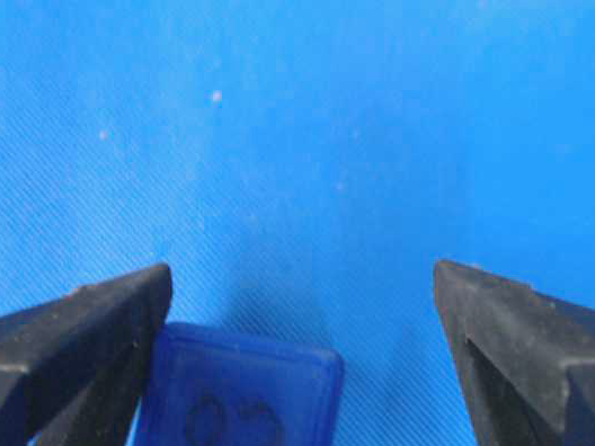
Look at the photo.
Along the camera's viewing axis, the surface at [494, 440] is 0.119 metres out.
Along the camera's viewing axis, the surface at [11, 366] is 0.092 metres out.
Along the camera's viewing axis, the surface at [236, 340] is 0.143 metres out.
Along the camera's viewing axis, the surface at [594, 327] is 0.102 metres out.
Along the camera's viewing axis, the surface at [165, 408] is 0.140 metres out.
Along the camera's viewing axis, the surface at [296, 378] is 0.141 metres out.
